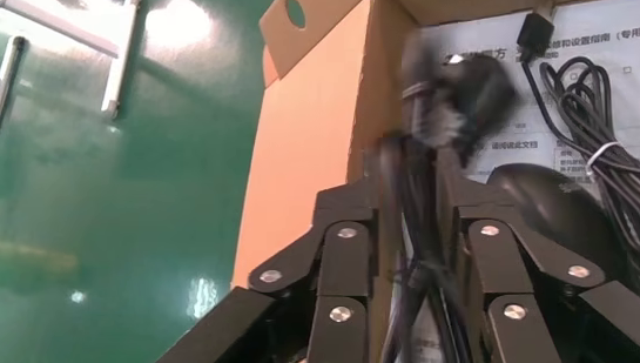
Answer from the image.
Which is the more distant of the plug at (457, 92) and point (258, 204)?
point (258, 204)
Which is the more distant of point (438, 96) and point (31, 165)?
point (31, 165)
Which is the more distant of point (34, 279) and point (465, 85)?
point (34, 279)
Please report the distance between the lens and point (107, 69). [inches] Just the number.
77.2
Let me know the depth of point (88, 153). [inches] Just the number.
74.8
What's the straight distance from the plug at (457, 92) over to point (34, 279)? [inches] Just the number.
77.2
